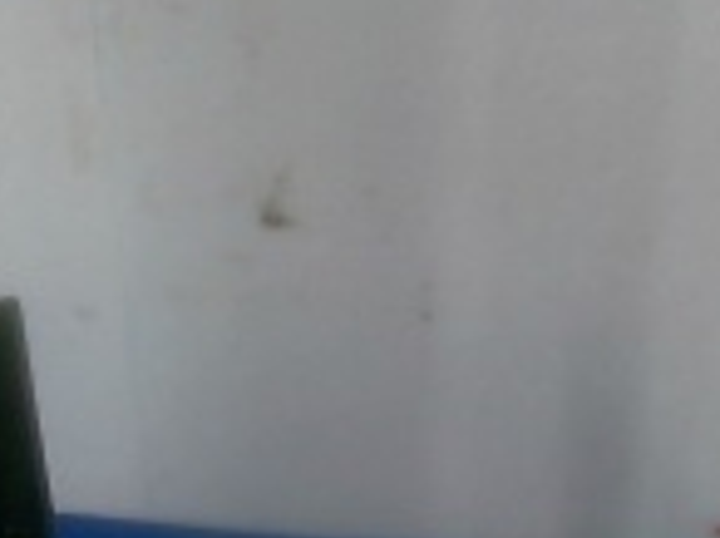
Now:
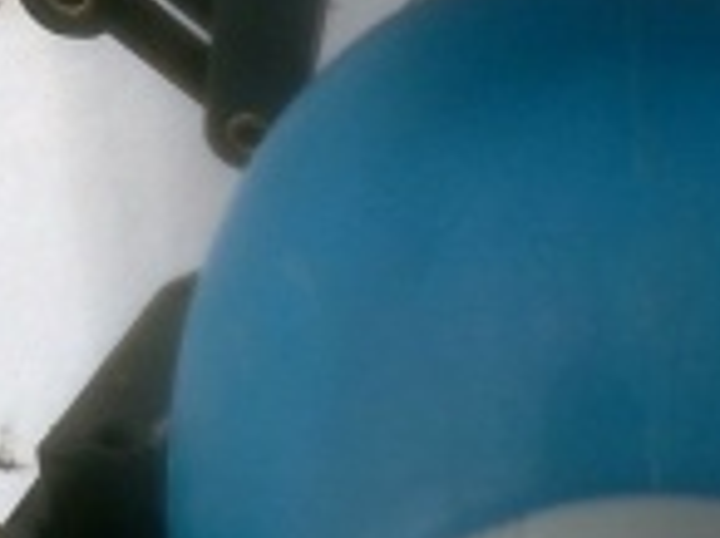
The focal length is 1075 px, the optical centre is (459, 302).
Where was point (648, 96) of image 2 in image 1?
out of view
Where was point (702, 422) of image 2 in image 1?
out of view
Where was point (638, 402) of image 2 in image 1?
out of view
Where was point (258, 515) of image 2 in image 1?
out of view
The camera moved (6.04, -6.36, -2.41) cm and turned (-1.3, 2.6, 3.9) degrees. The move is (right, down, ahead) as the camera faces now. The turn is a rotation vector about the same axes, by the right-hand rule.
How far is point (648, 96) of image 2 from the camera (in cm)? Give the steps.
In image 1: out of view, so can't triangulate
Estimated depth: about 7.0 cm
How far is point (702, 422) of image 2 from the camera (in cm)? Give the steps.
In image 1: out of view, so can't triangulate
Estimated depth: about 6.5 cm
